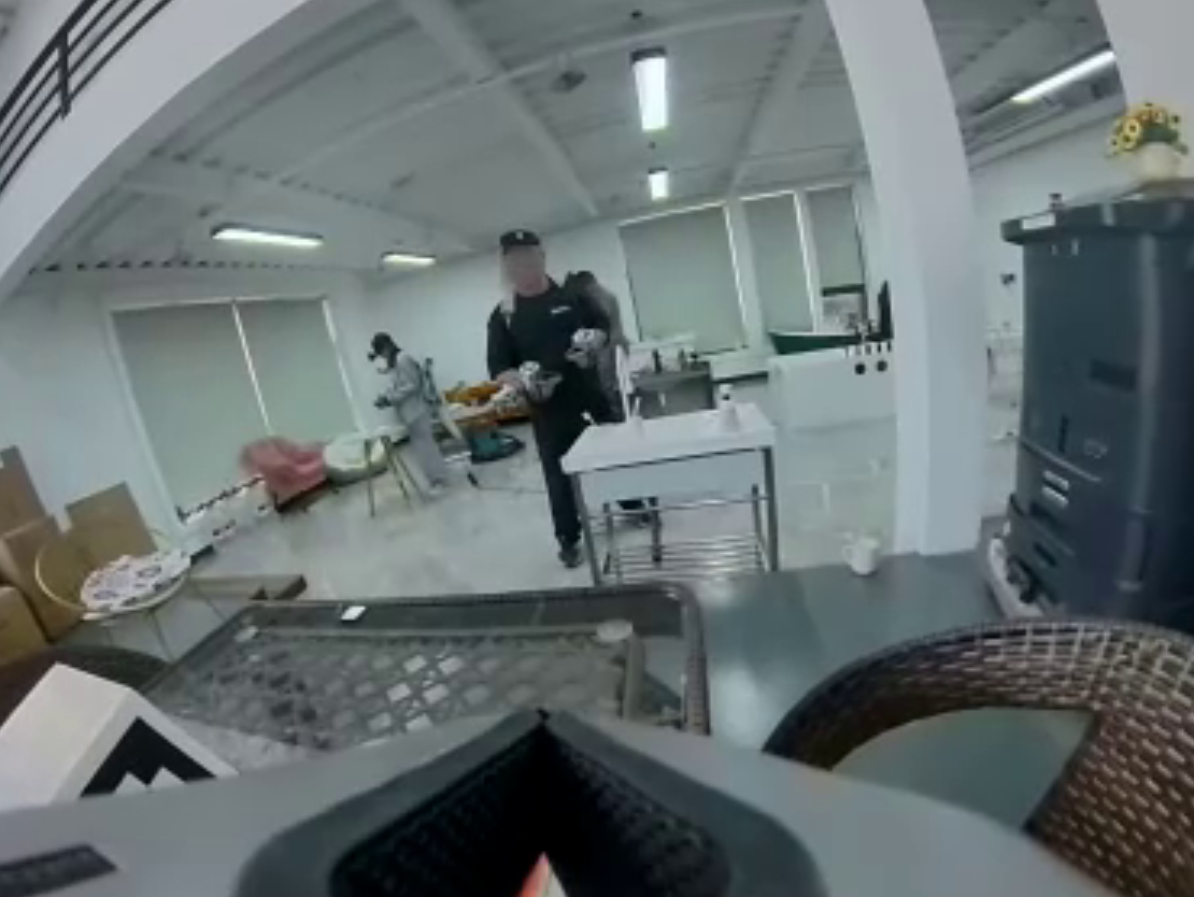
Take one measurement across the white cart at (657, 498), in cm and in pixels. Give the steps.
Physical size ≈ 63.2 cm
Opposite edges: (577, 508), (773, 485)
Size in pixels = √((773 - 577)² + (508 - 485)²) = 197 px
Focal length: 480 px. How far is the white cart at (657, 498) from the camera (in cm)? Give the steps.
Distance from the camera = focal length × physical size / size in pixels = 480 × 63.2 / 197 = 154.0 cm
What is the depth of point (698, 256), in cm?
512.7
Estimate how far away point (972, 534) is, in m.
1.226
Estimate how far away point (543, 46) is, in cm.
215.6
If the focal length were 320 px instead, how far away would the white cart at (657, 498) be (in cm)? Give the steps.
Distance from the camera = focal length × physical size / size in pixels = 320 × 63.2 / 197 = 102.7 cm
